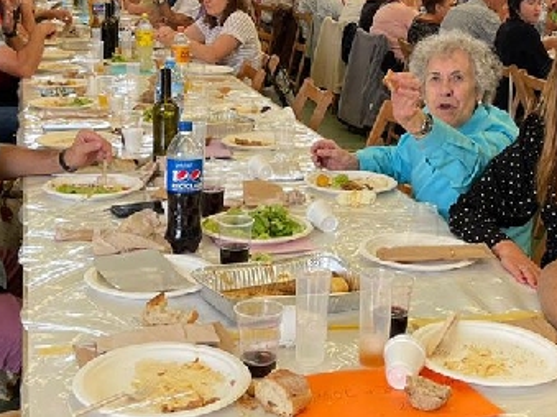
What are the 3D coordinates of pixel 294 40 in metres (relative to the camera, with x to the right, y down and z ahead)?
(0.15, -1.51, 8.50)

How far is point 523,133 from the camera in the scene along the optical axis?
257 cm

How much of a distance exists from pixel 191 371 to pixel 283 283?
0.38 meters

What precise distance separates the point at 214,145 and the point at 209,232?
43.1 inches

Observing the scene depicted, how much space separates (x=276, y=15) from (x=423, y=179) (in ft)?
19.9

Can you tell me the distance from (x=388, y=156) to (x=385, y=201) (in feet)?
1.53

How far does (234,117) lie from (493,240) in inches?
61.8

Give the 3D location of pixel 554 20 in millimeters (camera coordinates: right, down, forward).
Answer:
(2441, -1666, 8452)

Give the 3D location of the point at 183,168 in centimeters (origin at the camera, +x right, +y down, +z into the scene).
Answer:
(-22, -9, 215)

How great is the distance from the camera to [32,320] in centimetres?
178

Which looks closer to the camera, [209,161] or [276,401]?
[276,401]

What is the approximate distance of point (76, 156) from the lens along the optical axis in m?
2.88

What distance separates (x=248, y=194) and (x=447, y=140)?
650 mm

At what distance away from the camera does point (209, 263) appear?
2111mm

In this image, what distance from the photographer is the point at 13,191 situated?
3.96m

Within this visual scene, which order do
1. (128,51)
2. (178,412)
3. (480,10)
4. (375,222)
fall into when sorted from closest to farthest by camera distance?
1. (178,412)
2. (375,222)
3. (128,51)
4. (480,10)

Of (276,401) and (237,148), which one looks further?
(237,148)

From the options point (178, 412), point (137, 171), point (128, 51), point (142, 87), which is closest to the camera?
point (178, 412)

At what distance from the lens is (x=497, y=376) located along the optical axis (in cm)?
156

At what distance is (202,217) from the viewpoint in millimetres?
2410

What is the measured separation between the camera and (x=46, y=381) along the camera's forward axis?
1.54 meters

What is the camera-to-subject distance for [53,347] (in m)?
1.66

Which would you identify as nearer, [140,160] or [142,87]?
[140,160]
